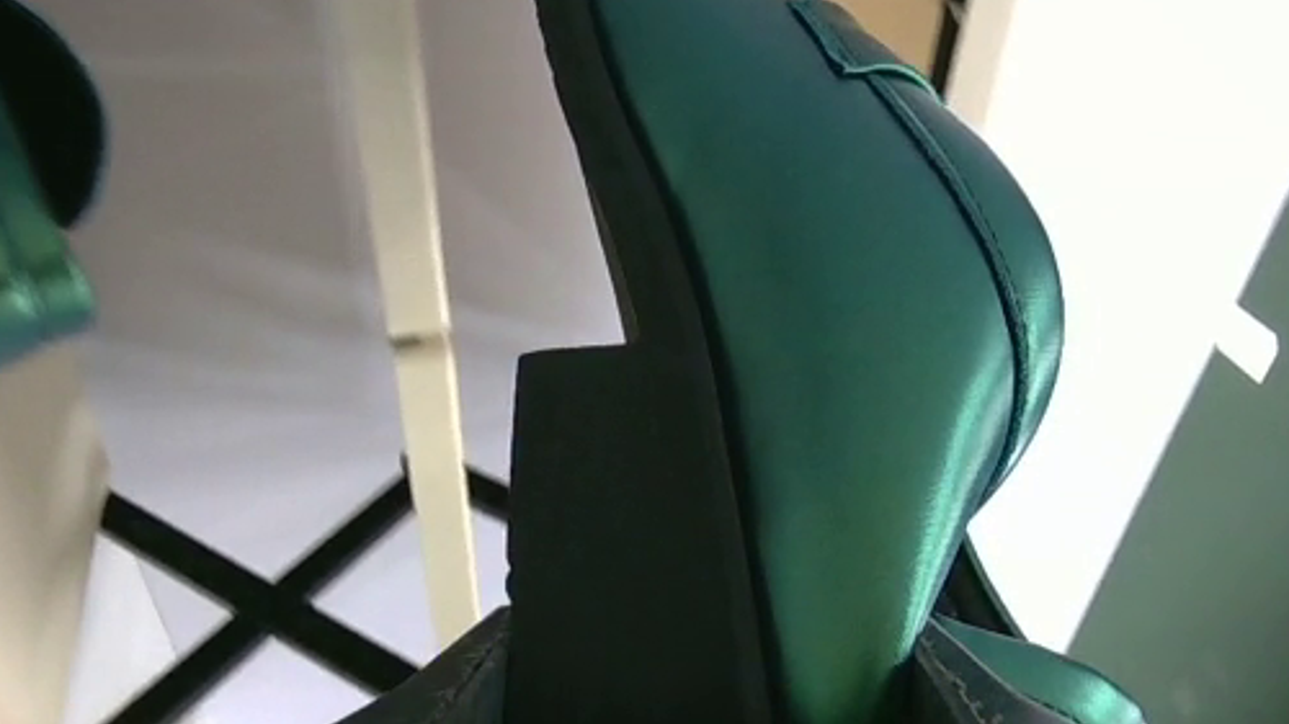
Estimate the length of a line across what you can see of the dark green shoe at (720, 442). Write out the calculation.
Physical size ≈ 6.8 cm
Endpoints: (517, 435), (1020, 453)
Size in the image = sqrt((1020 - 517)^2 + (453 - 435)^2) = 503 px
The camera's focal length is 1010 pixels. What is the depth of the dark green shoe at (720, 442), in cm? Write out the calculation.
Distance from the camera = focal length * physical size / size in the image = 1010 * 6.8 / 503 = 13.7 cm
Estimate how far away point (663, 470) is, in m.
0.13
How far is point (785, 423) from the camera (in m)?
0.13
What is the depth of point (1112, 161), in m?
0.73
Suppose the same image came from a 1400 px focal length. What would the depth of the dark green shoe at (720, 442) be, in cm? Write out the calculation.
Distance from the camera = focal length * physical size / size in the image = 1400 * 6.8 / 503 = 18.9 cm
